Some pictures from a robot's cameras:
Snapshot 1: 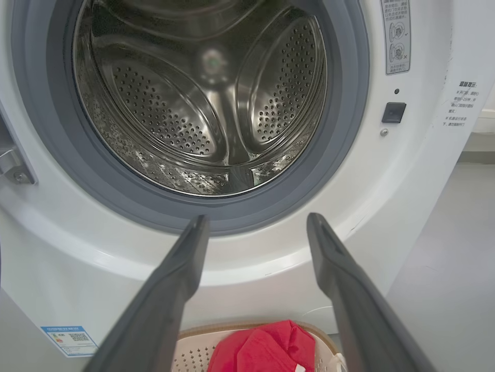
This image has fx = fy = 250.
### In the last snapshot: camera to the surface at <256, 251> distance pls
0.378 m.

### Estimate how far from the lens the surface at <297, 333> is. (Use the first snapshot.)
0.389 m from the camera.

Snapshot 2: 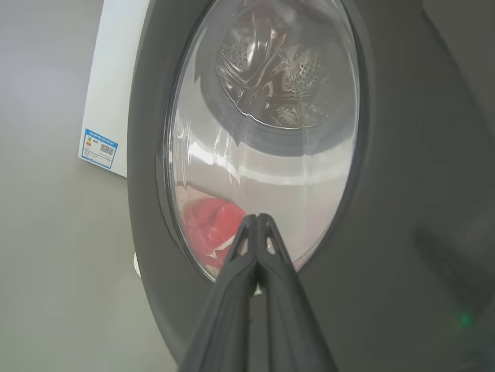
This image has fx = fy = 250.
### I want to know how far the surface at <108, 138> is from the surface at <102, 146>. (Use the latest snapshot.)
Somewhere around 0.034 m.

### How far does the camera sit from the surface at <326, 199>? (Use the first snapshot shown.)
Depth: 0.334 m.

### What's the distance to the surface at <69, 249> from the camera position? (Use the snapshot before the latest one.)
Somewhere near 0.321 m.

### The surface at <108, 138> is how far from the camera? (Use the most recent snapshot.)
It's about 0.529 m away.

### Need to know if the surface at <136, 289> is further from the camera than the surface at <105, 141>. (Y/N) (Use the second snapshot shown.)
Y

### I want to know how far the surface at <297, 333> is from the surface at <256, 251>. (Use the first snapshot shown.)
Roughly 0.144 m in a straight line.

